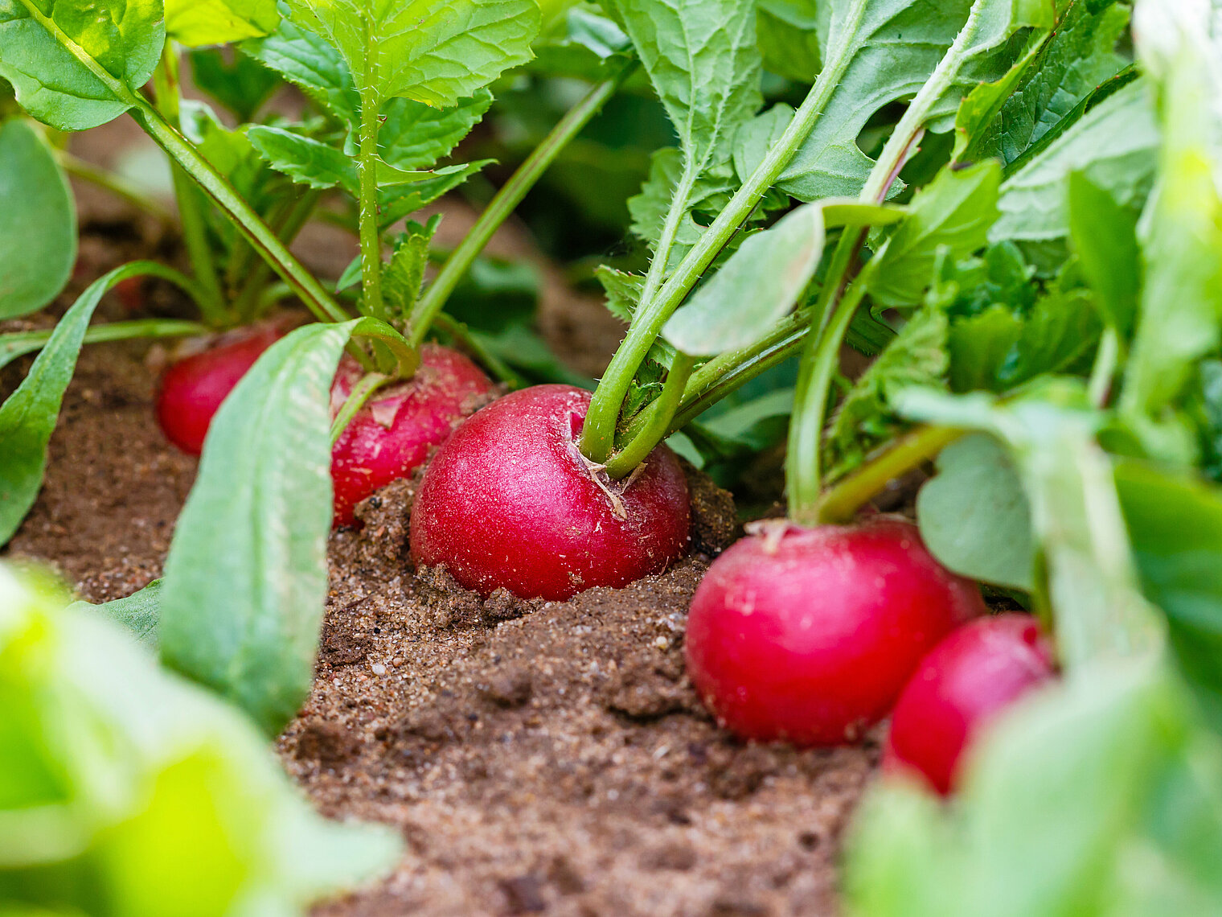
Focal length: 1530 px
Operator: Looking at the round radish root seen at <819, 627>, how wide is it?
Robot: approximately 32 mm
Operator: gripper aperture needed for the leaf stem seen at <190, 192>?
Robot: approximately 4 mm
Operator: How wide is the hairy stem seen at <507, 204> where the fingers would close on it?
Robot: approximately 3 mm
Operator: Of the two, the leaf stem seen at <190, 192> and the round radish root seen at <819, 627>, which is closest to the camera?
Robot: the round radish root
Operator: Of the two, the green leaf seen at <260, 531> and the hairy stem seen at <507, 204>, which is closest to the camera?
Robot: the green leaf
